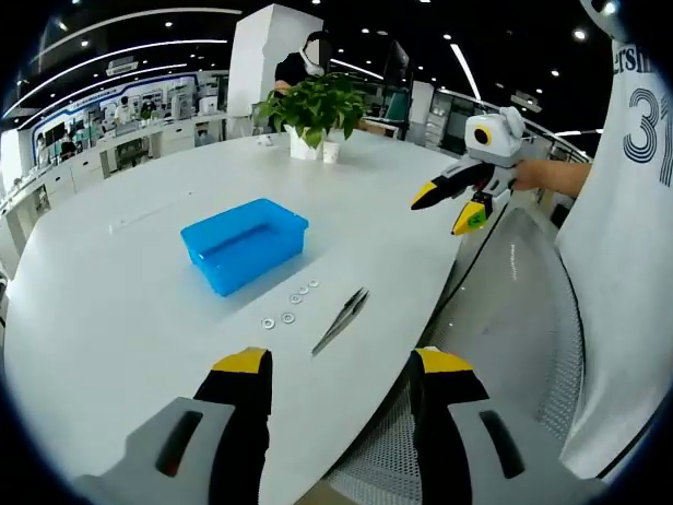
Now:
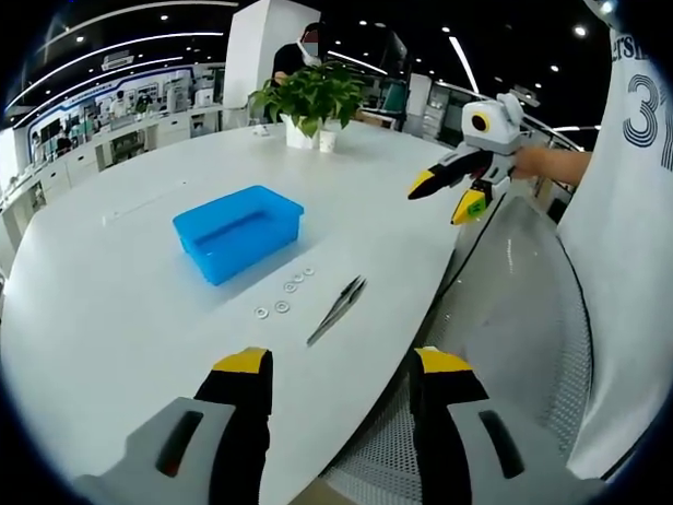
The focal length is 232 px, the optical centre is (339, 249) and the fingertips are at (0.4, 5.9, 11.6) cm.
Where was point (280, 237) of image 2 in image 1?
[285, 250]
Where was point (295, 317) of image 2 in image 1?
[300, 328]
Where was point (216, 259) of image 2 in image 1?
[225, 271]
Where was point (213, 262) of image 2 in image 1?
[221, 274]
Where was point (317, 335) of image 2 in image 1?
[321, 345]
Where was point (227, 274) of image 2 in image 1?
[235, 286]
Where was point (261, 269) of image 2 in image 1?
[268, 281]
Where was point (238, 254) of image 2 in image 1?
[245, 266]
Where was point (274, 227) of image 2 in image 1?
[280, 240]
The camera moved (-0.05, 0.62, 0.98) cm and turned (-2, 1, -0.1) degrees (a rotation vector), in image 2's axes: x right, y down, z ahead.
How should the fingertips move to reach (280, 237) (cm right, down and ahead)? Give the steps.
In image 1: (285, 250)
Lens distortion: small
Corrected for the turn = (285, 250) rotated by (2, -1, 0.1) degrees = (281, 242)
Disparity in y = 242 - 237 = 5 px, too small to triangulate
Estimated depth ≈ 31.9 cm
Right of the camera ≈ -8.4 cm
Down from the camera ≈ -1.7 cm
From the fingertips = (right, down, depth) - fingertips = (-8.4, -1.7, 31.9) - (0.4, 5.9, 11.6) = (-8.8, -7.6, 20.3) cm
Between the fingers? no
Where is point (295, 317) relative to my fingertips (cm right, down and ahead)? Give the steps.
In image 1: (300, 328)
Lens distortion: small
Corrected for the turn = (300, 328) rotated by (2, -1, 0.1) degrees = (296, 319)
Disparity in y = 319 - 317 = 2 px, too small to triangulate
Estimated depth ≈ 24.5 cm
Right of the camera ≈ -4.9 cm
Down from the camera ≈ 7.5 cm
From the fingertips = (right, down, depth) - fingertips = (-4.9, 7.5, 24.5) - (0.4, 5.9, 11.6) = (-5.3, 1.6, 12.9) cm
Between the fingers? no
